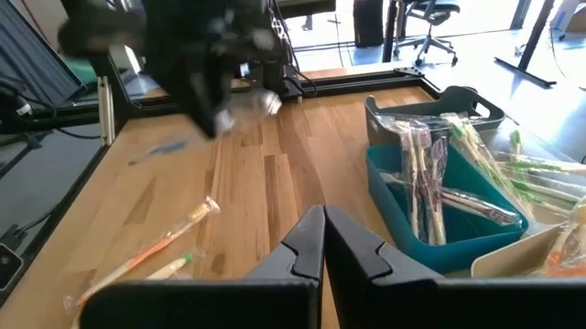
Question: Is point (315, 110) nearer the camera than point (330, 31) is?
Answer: yep

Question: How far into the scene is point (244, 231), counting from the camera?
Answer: 41.2 cm

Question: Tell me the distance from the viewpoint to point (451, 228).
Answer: 36.9 cm

